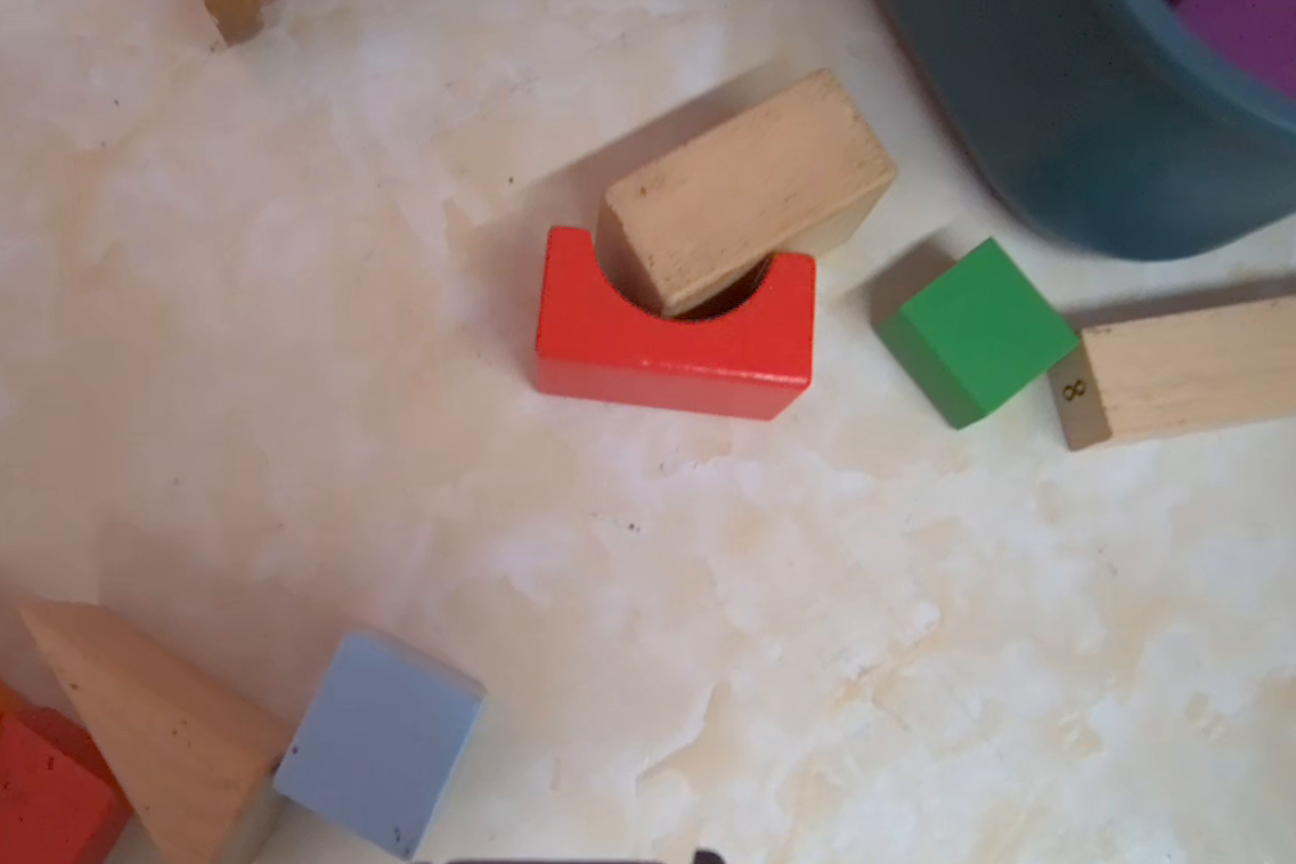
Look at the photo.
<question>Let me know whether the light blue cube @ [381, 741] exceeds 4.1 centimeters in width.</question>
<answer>Nope.</answer>
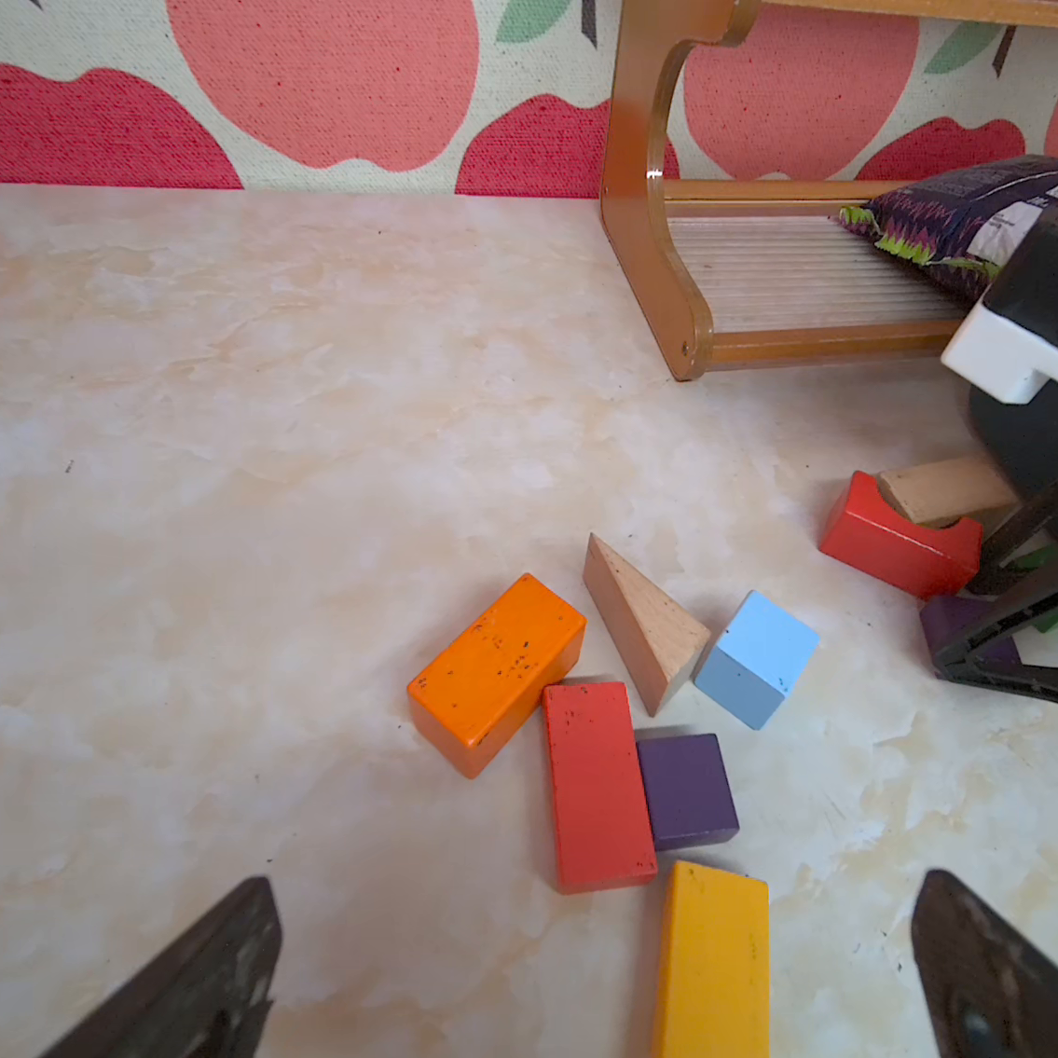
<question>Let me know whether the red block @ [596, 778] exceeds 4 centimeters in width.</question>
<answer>Nope.</answer>
